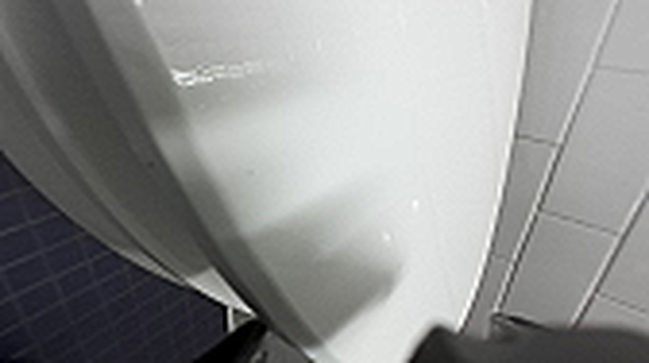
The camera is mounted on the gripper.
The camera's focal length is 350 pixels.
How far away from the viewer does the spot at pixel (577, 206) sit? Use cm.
It's 40.5 centimeters away.
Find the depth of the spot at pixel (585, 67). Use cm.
36.5 centimeters or so.
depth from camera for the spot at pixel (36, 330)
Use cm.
Estimated at 54.9 centimeters.
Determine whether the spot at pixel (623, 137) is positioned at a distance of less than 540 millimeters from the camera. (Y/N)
Y
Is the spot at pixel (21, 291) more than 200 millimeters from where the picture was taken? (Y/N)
Y
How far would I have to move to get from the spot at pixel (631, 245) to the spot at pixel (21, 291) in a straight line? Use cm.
They're about 82.1 centimeters apart.
